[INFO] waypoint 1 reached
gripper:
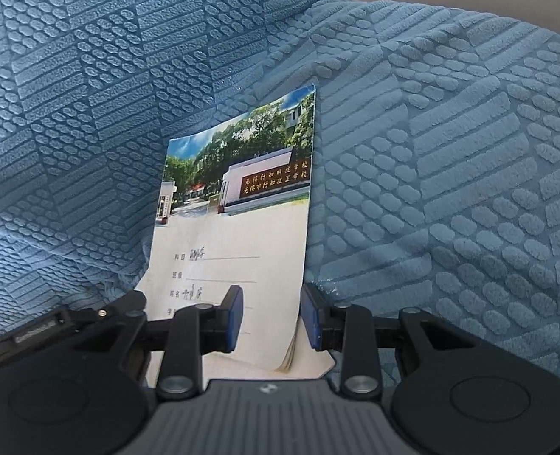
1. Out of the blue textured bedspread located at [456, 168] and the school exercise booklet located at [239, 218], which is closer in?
The blue textured bedspread
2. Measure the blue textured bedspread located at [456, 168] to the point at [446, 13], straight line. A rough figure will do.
0.11 m
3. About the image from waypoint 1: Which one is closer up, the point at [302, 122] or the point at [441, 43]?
The point at [441, 43]
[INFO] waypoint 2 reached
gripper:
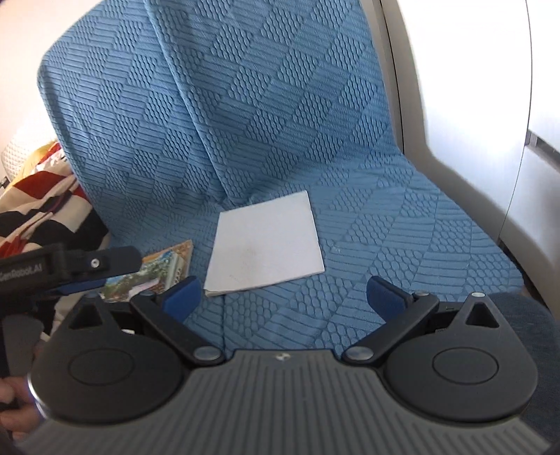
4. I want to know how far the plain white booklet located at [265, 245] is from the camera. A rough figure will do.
0.39 m
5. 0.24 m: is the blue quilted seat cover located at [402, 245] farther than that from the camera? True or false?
True
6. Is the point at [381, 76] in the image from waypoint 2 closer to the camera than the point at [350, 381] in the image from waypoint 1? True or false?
False
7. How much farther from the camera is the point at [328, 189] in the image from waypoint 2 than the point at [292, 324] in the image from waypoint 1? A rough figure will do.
0.28 m
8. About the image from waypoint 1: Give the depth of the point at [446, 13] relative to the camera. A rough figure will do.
0.14 m
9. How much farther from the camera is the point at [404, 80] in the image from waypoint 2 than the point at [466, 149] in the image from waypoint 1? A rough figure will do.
0.32 m
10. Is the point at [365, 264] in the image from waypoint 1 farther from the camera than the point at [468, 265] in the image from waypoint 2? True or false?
False
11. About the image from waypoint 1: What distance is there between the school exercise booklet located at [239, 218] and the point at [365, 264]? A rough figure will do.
0.09 m
